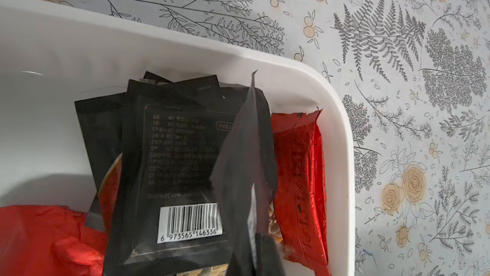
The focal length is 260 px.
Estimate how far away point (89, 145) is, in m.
0.12
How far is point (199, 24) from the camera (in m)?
0.21
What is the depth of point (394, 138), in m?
0.29
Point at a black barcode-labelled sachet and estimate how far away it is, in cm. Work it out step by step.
Pixel: (185, 222)
Edges: (186, 205), (190, 239)
Span in pixels = sqrt((190 - 186)^2 + (239 - 205)^2) = 34 px
Physical span ≈ 1.7 cm
Depth = focal length * physical span / span in pixels = 260 * 1.7 / 34 = 13.0 cm
